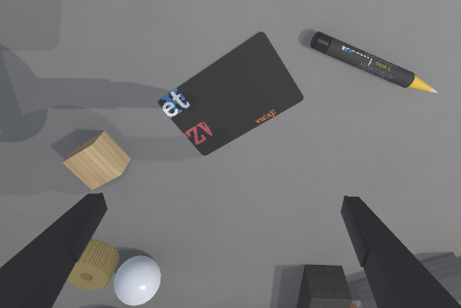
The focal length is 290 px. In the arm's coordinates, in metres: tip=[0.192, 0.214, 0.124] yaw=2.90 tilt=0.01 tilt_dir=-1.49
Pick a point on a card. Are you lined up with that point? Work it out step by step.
Card: pixel (232, 95)
Going straight down, the gripper lands at: (232, 113)
Offset right in the picture ≈ 0.000 m
Offset up in the picture ≈ 0.012 m
Picture right, in the arm's axes = (cos(yaw), sin(yaw)) = (cos(2.90), sin(2.90)) = (-0.971, 0.239)
Picture up, in the arm's axes = (-sin(yaw), cos(yaw)) = (-0.239, -0.971)
Move = offset right · picture right + offset up · picture up = 0.000 · (-0.971, 0.239) + 0.012 · (-0.239, -0.971) = (-0.003, -0.012) m
Target = tip + move = (0.192, 0.214) + (-0.003, -0.012) = (0.189, 0.202) m
Length of the move = √((-0.003)² + (-0.012)²) = 0.012 m
Lined up (within 0.02 m)? 0.012 < 0.02, so yes
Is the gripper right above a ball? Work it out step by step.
Ball: pixel (137, 280)
Going straight down, the gripper lands at: (232, 113)
Offset right in the picture ≈ -0.082 m
Offset up in the picture ≈ -0.143 m
Picture right, in the arm's axes = (cos(yaw), sin(yaw)) = (cos(2.90), sin(2.90)) = (-0.971, 0.239)
Picture up, in the arm's axes = (-sin(yaw), cos(yaw)) = (-0.239, -0.971)
Move = offset right · picture right + offset up · picture up = -0.082 · (-0.971, 0.239) + (-0.143) · (-0.239, -0.971) = (0.114, 0.119) m
Target = tip + move = (0.192, 0.214) + (0.114, 0.119) = (0.306, 0.333) m
Length of the move = √(0.114² + 0.119²) = 0.165 m
Lined up (within 0.02 m)? 0.165 ≥ 0.02, so no
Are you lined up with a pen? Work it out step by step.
Pen: pixel (367, 62)
Going straight down, the gripper lands at: (232, 113)
Offset right in the picture ≈ 0.081 m
Offset up in the picture ≈ 0.039 m
Picture right, in the arm's axes = (cos(yaw), sin(yaw)) = (cos(2.90), sin(2.90)) = (-0.971, 0.239)
Picture up, in the arm's axes = (-sin(yaw), cos(yaw)) = (-0.239, -0.971)
Move = offset right · picture right + offset up · picture up = 0.081 · (-0.971, 0.239) + 0.039 · (-0.239, -0.971) = (-0.088, -0.019) m
Target = tip + move = (0.192, 0.214) + (-0.088, -0.019) = (0.104, 0.195) m
Length of the move = √((-0.088)² + (-0.019)²) = 0.090 m
Lined up (within 0.02 m)? 0.090 ≥ 0.02, so no
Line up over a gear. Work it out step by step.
Gear: pixel (94, 266)
Going straight down, the gripper lands at: (232, 113)
Offset right in the picture ≈ -0.120 m
Offset up in the picture ≈ -0.136 m
Picture right, in the arm's axes = (cos(yaw), sin(yaw)) = (cos(2.90), sin(2.90)) = (-0.971, 0.239)
Picture up, in the arm's axes = (-sin(yaw), cos(yaw)) = (-0.239, -0.971)
Move = offset right · picture right + offset up · picture up = -0.120 · (-0.971, 0.239) + (-0.136) · (-0.239, -0.971) = (0.149, 0.103) m
Target = tip + move = (0.192, 0.214) + (0.149, 0.103) = (0.341, 0.317) m
Length of the move = √(0.149² + 0.103²) = 0.181 m
Lined up before the move (within 0.02 m)? 0.181 ≥ 0.02, so no
